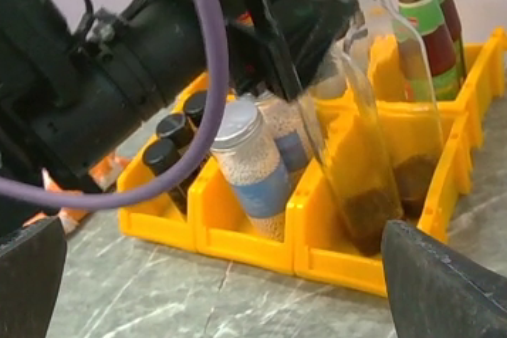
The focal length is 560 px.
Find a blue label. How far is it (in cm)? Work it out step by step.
Location: (262, 199)
Opposite edges: (242, 205), (290, 182)
Apparent span = sqrt((290 - 242)**2 + (205 - 182)**2) = 53 px
True span ~ 5.3 cm
Distance from the camera = focal length * true span / apparent span = 560 * 5.3 / 53 = 56.0 cm
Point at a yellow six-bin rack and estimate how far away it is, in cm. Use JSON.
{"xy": [315, 252], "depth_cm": 50.5}
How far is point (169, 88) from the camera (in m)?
0.304
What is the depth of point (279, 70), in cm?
30.9
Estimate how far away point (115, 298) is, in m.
0.629
